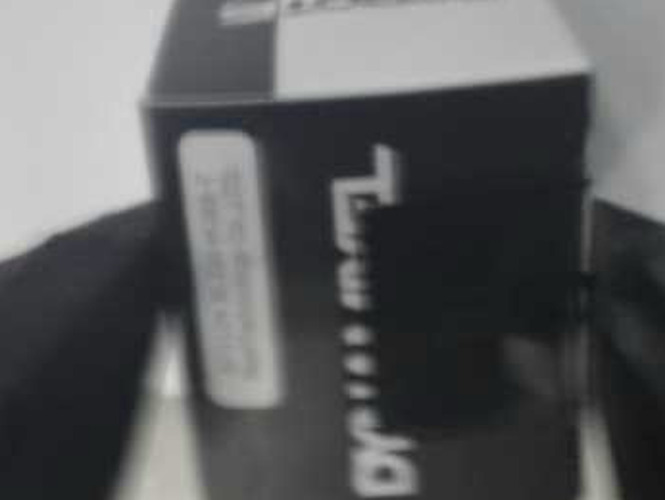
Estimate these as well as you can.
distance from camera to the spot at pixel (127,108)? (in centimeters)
18.8
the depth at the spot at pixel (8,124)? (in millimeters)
190
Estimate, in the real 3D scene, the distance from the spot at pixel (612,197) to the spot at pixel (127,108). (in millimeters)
76
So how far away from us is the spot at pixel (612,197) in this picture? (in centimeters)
19.4
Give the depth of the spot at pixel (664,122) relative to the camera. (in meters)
0.187
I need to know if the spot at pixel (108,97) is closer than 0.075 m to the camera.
No.
